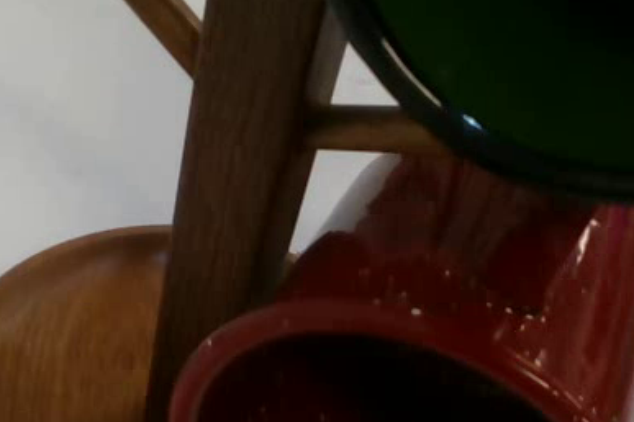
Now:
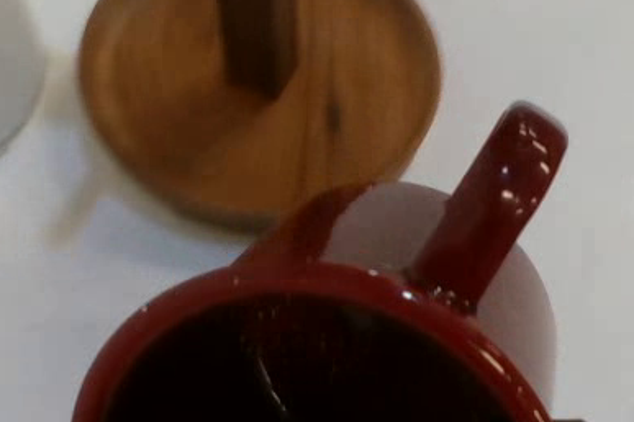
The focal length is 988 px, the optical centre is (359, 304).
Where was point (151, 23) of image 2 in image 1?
[59, 324]
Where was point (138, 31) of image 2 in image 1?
[38, 332]
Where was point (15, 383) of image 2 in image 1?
out of view
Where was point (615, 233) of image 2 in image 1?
out of view
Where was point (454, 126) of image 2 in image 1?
out of view
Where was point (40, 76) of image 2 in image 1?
out of view
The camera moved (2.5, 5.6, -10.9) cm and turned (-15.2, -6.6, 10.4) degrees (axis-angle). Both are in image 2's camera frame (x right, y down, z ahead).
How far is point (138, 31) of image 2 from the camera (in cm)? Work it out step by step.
In image 1: (38, 332)
Lens distortion: small
With the camera's turn undone = (38, 332) rotated by (15.2, 6.6, -10.4) degrees = (141, 117)
Disparity in y = 117 − 31 = 86 px
Pixels from centre = 117 − 304 = -187 px
Depth = (focal length × move down − pixels from centre × move ahead) / disparity = (988 × 5.6 − (-187) × (-10.9)) / 86 = (5532.8 − 2038.3) / 86 = 3494.5 / 86 = 40.6 cm
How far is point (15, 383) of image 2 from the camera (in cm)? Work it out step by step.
In image 1: out of view, so can't triangulate
Estimated depth ≈ 36.0 cm
